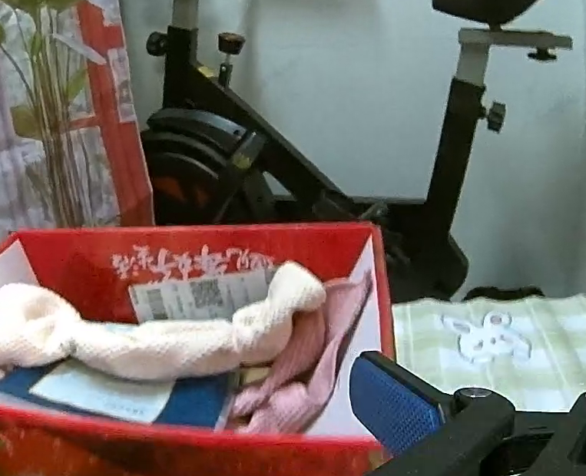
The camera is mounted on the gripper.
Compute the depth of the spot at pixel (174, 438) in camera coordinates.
9.1in.
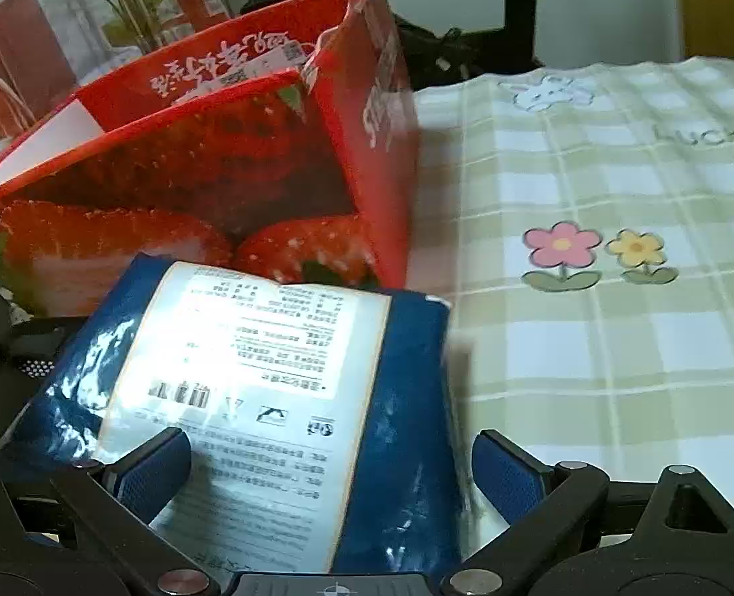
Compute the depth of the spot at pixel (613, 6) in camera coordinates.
36.1in.
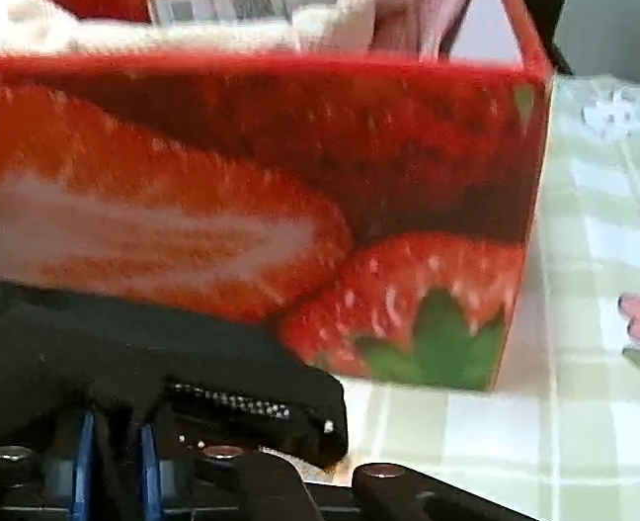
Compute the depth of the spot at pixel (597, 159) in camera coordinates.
16.8in.
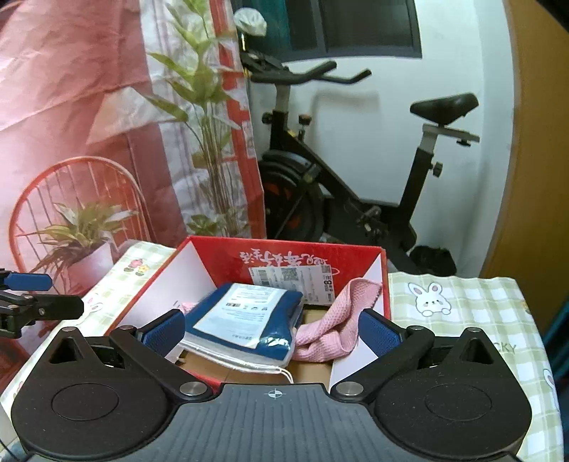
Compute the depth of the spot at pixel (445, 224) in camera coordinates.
42.0in.
